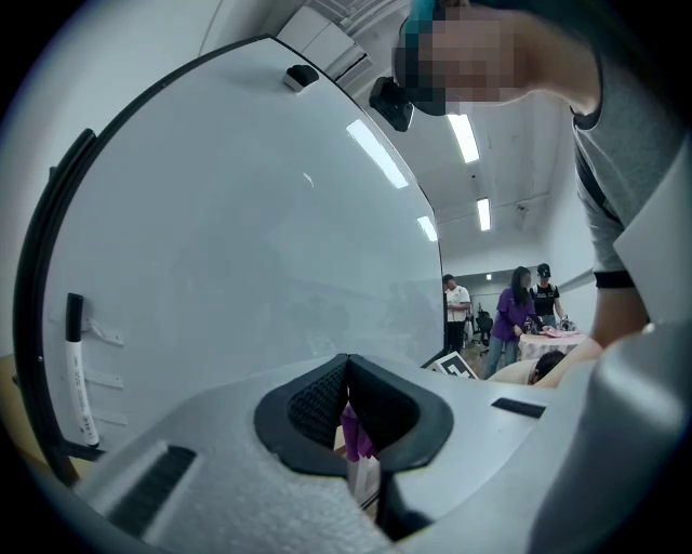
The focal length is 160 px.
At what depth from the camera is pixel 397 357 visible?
1.256 ft

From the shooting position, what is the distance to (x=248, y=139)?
166 millimetres

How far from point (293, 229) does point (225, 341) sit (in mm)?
159

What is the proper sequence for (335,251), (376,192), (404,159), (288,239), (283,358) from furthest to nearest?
(404,159) → (376,192) → (335,251) → (288,239) → (283,358)

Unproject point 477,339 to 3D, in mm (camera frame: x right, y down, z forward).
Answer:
(3908, 1983, 3862)

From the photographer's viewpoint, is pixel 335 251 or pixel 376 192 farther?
pixel 376 192

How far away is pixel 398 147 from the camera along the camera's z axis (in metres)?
2.07

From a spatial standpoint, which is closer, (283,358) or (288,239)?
(283,358)

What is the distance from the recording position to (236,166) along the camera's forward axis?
157 millimetres

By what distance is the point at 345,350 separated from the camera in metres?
0.26

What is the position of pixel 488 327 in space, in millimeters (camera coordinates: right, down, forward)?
(2944, 1134, 2639)

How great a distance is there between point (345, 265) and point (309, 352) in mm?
151

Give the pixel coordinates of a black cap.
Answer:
(75,317)

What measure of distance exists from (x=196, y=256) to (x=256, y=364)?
130 millimetres

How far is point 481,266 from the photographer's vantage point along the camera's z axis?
12.163 feet

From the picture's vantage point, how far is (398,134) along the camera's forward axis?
1.85 metres

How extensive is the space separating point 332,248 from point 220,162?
198mm

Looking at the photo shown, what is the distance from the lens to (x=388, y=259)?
1.321ft
